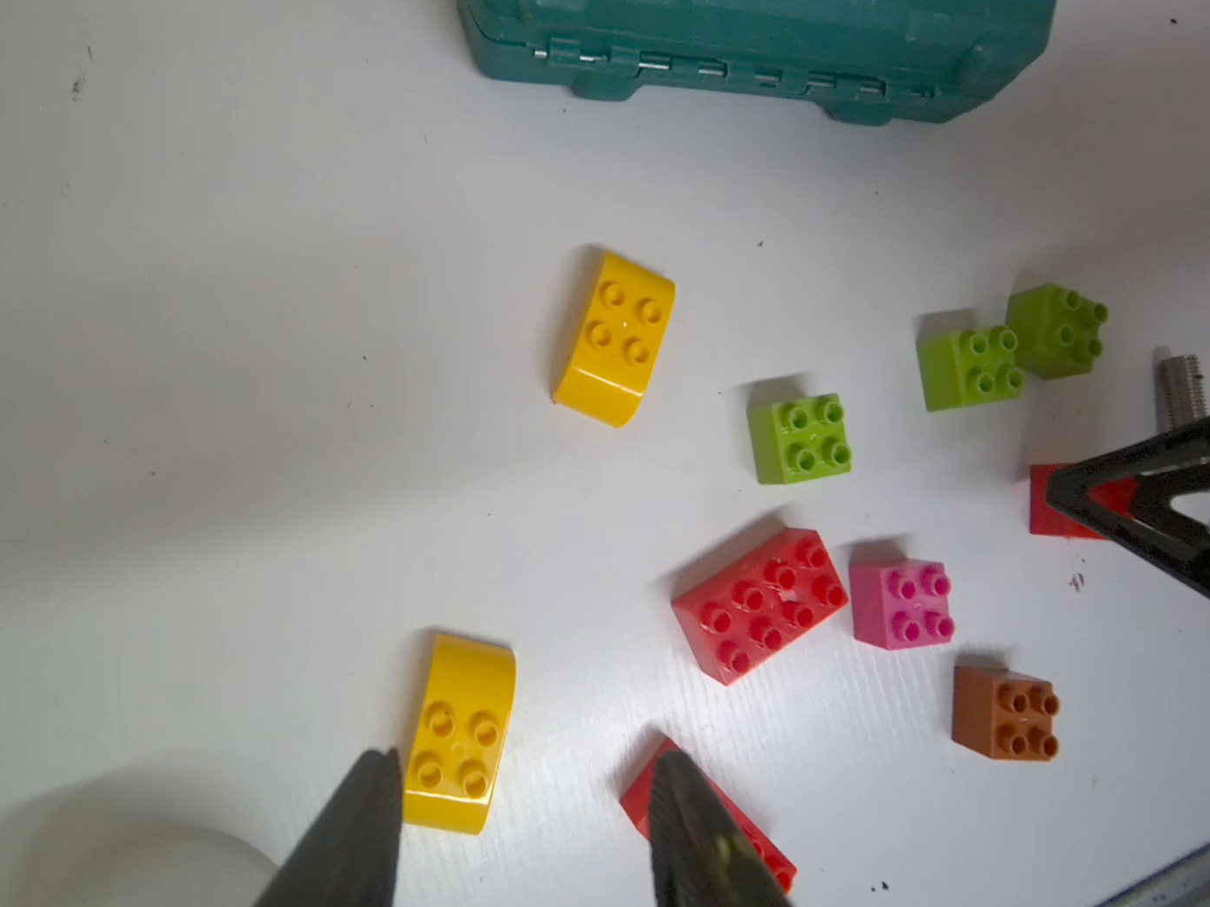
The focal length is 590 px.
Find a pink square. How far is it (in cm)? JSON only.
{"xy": [898, 592], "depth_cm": 24.1}
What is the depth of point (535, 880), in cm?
22.6
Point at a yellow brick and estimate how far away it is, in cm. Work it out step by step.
Location: (473, 672)
Edges: (418, 726), (502, 745)
Span in pixels = √((502 − 418)² + (745 − 726)²) = 86 px
Real span ≈ 3.0 cm
Depth = focal length × real span / span in pixels = 590 × 3.0 / 86 = 20.6 cm
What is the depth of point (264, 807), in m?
0.209
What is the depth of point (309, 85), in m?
0.229
